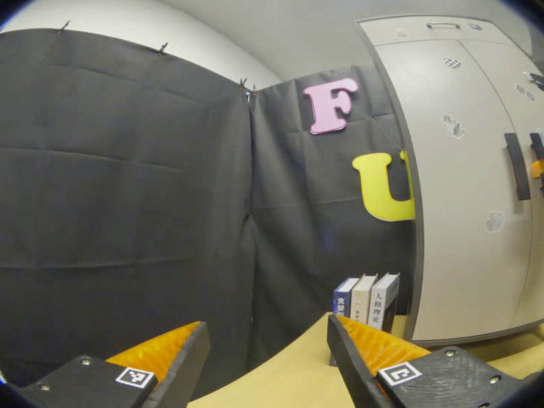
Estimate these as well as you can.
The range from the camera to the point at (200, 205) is 39.6 inches.
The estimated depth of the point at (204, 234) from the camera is 39.4 inches.
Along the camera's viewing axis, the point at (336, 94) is 46.1 inches out.
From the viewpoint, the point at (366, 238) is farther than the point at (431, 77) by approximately 25.2 inches.
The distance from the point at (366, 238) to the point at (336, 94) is 35.5 inches.
